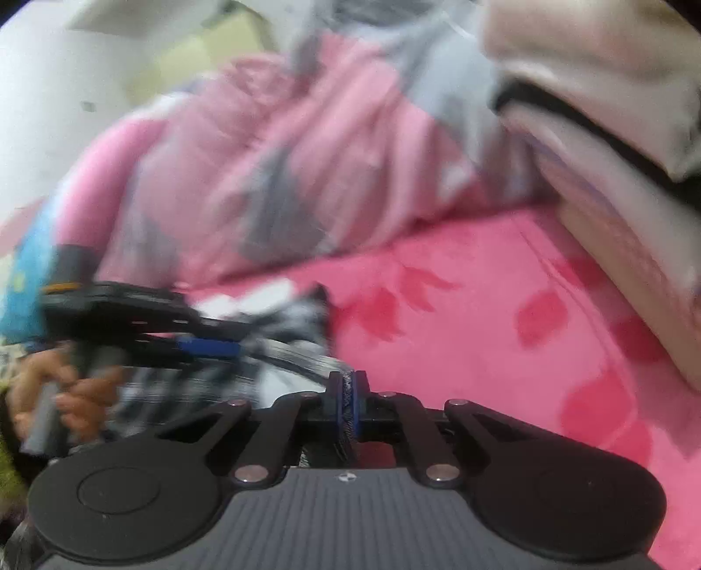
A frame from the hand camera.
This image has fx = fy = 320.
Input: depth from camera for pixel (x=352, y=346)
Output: 25.5cm
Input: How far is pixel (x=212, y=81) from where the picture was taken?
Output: 47.0cm
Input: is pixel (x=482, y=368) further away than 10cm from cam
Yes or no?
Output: yes
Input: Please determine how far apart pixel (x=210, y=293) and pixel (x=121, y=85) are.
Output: 232.2cm
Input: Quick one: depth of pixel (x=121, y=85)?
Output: 154.7cm
